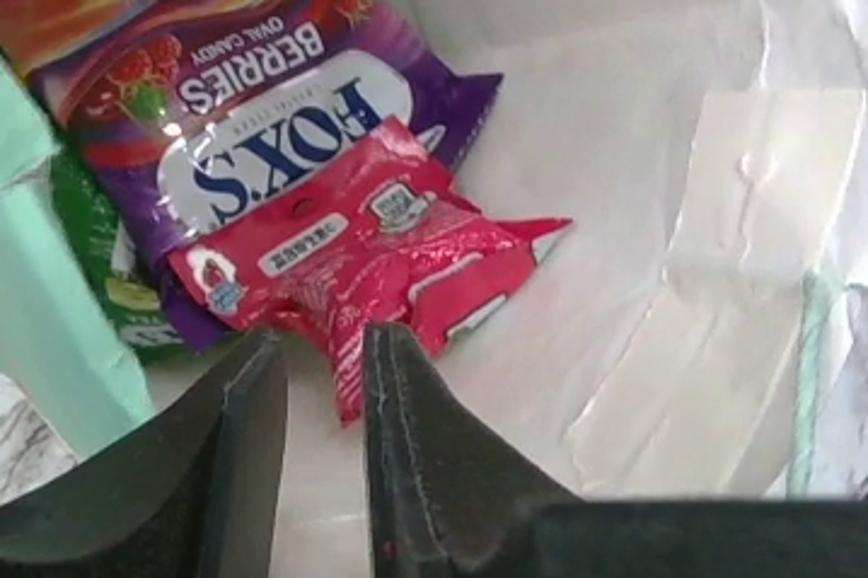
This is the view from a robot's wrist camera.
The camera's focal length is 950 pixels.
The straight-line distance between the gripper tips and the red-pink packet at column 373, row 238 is 13.3 centimeters.
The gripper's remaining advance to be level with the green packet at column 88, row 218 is 10.4 centimeters.
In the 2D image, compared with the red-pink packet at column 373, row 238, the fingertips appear lower.
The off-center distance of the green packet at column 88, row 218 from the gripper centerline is 7.6 centimeters to the left.
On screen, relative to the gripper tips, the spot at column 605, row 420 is lower.
